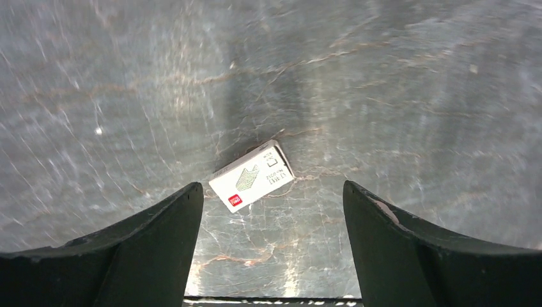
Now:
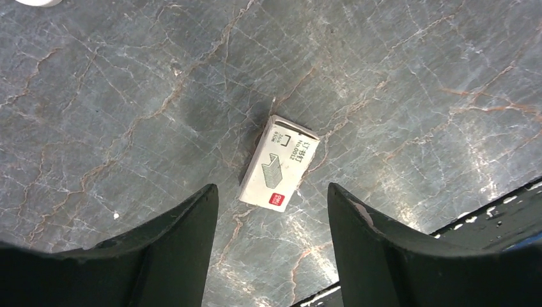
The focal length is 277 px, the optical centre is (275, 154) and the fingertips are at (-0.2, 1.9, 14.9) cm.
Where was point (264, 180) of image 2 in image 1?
[238, 180]
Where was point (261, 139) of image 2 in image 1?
[254, 150]
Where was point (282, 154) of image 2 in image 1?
[263, 171]
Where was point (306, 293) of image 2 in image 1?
[196, 292]
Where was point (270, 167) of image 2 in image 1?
[248, 174]
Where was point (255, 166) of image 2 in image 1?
[238, 166]
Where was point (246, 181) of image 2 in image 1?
[223, 172]
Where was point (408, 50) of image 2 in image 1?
[384, 158]
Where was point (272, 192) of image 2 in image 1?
[236, 193]
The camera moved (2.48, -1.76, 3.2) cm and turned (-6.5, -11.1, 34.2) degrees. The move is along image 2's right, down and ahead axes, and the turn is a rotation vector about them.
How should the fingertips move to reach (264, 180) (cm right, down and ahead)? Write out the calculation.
In image 1: (238, 180)
Lens distortion: small
Corrected for the turn = (238, 180) rotated by (6.5, 11.1, -34.2) degrees = (301, 151)
Disparity in x = 301 - 264 = 37 px
Pixels from centre = 301 - 275 = 26 px
Depth = (focal length * move right - pixels from centre * move ahead) / disparity = (277 * 2.48 - 26 * 3.2) / 37 = (686.96 - 83.2) / 37 = 603.76 / 37 = 16.3 cm
Right of the camera = (x - centre x) * depth / focal length = (264 - 275) * 16.3 / 277 = -0.6 cm
Down from the camera = (y - centre y) * depth / focal length = (180 - 154) * 16.3 / 277 = 1.5 cm
Offset = (right, down, depth) - fingertips = (-0.6, 1.5, 16.3) - (-0.2, 1.9, 14.9) = (-0.4, -0.4, 1.4) cm
Between the fingers? maybe
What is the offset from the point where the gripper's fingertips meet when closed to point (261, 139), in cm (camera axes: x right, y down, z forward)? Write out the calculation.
In image 1: (254, 150)
Lens distortion: small
Corrected for the turn = (254, 150) rotated by (6.5, 11.1, -34.2) degrees = (297, 117)
Disparity in x = 297 - 261 = 36 px
Pixels from centre = 297 - 275 = 22 px
Depth = (focal length * move right - pixels from centre * move ahead) / disparity = (277 * 2.48 - 22 * 3.2) / 36 = (686.96 - 70.4) / 36 = 616.56 / 36 = 17.1 cm
Right of the camera = (x - centre x) * depth / focal length = (261 - 275) * 17.1 / 277 = -0.9 cm
Down from the camera = (y - centre y) * depth / focal length = (139 - 154) * 17.1 / 277 = -0.9 cm
Offset = (right, down, depth) - fingertips = (-0.9, -0.9, 17.1) - (-0.2, 1.9, 14.9) = (-0.7, -2.8, 2.2) cm
Between the fingers? no
